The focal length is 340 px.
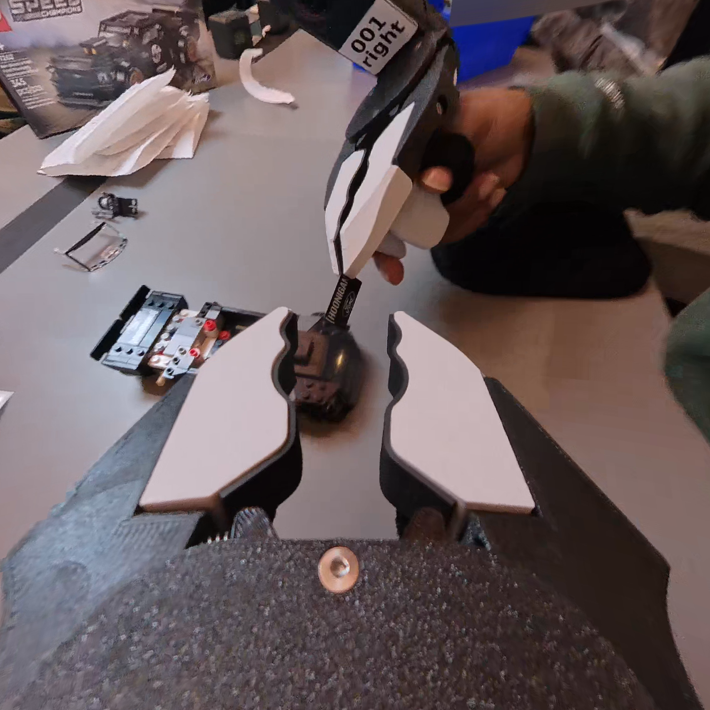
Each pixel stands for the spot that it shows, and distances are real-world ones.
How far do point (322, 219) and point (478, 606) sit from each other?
341 mm

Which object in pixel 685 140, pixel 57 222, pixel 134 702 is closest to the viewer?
pixel 134 702

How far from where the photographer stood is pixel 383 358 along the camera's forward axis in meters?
0.248

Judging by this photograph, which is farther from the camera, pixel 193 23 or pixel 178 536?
pixel 193 23

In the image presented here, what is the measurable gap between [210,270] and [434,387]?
265mm

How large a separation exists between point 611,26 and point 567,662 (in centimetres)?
98.4

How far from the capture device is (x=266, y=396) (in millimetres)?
85

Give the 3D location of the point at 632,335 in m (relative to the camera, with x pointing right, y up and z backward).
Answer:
(0.214, 0.016, -0.267)

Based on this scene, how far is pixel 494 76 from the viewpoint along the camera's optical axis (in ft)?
1.907

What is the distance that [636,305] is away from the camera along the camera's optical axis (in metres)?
0.284

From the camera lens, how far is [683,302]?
0.318m

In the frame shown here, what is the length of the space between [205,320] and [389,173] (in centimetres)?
15.7

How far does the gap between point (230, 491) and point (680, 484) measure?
0.863 ft

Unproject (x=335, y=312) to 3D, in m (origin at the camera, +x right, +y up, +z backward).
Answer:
(-0.010, 0.022, -0.166)

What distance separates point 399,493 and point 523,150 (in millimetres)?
276

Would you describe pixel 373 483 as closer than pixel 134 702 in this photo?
No

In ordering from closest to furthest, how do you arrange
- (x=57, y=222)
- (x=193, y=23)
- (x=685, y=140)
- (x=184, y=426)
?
(x=184, y=426) → (x=685, y=140) → (x=57, y=222) → (x=193, y=23)

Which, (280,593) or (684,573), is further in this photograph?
(684,573)

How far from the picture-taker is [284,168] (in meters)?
0.388

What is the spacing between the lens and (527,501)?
0.214ft

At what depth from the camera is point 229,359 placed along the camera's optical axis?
0.097 m

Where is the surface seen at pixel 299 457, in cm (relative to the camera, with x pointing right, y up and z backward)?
(-1.4, -2.5, -8.2)

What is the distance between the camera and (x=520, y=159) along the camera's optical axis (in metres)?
0.248
